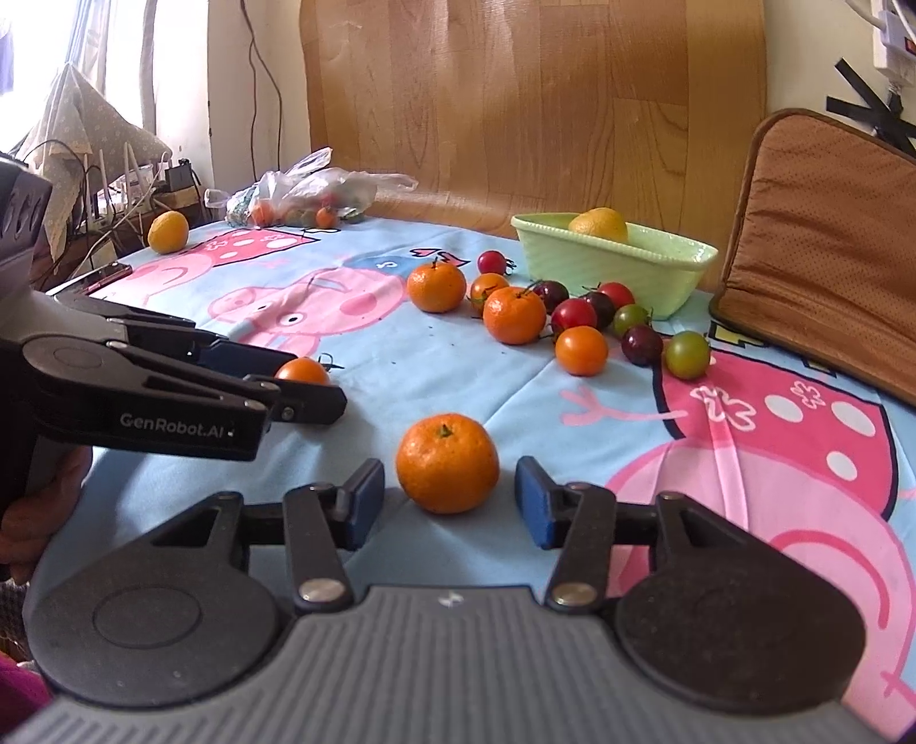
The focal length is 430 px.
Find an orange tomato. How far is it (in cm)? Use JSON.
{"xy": [580, 349], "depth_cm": 22.4}
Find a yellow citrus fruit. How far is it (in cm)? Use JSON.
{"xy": [166, 236], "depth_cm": 48.9}
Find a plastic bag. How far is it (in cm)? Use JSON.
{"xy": [291, 197], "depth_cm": 56.5}
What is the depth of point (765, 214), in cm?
34.2
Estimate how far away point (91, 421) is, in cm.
8.6
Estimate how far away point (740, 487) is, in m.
0.150
